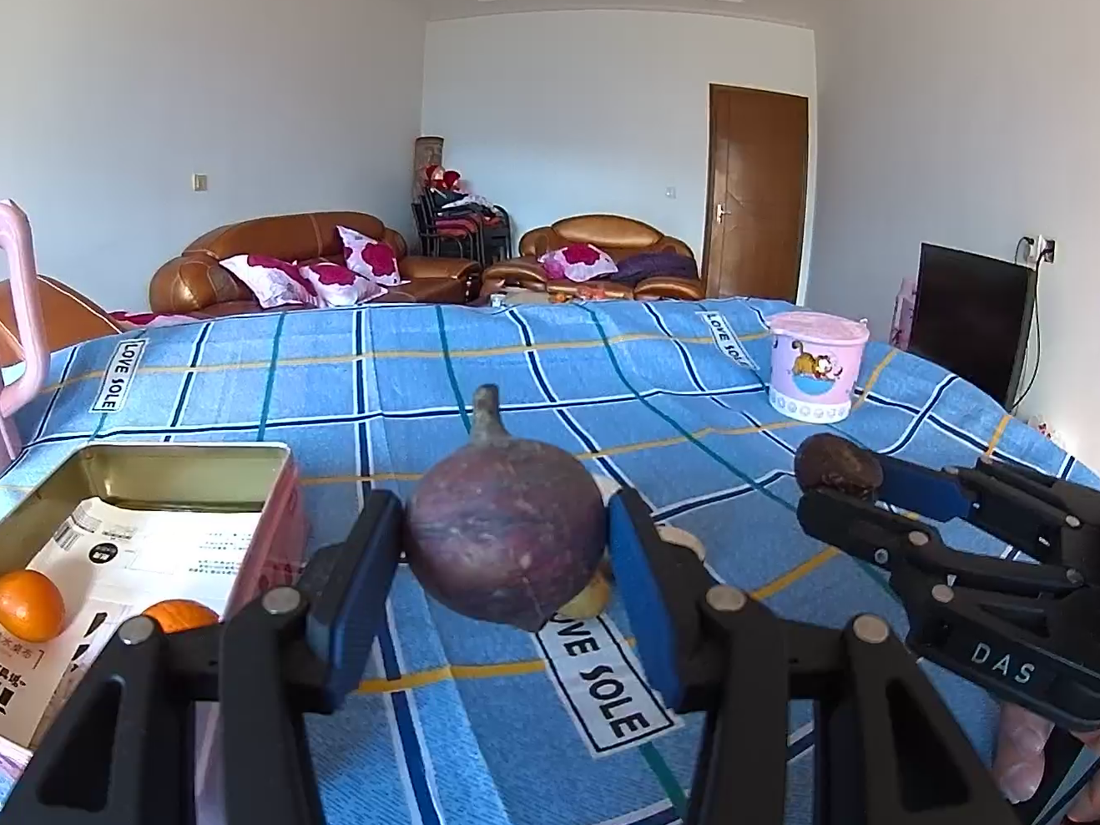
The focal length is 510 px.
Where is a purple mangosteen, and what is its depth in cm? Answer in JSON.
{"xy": [507, 543], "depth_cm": 10.0}
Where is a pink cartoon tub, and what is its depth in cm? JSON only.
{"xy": [814, 364], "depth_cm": 38.4}
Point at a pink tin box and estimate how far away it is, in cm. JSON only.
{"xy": [100, 468], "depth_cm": 23.4}
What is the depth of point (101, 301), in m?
1.83
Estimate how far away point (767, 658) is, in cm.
6.0
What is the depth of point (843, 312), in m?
3.18
